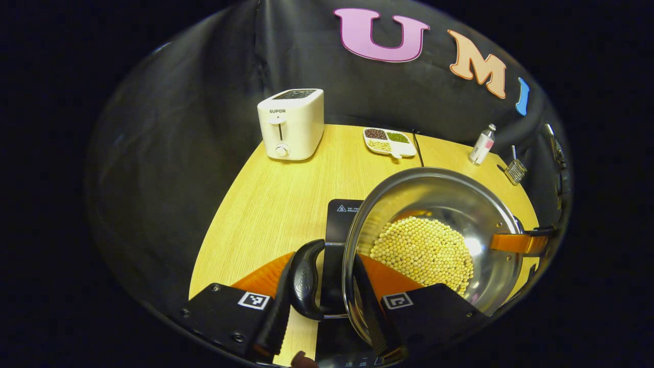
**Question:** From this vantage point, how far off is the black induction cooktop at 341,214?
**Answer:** 22.6 centimetres

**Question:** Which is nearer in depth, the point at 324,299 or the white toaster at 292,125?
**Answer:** the point at 324,299

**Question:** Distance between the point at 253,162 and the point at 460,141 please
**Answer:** 79.7 centimetres

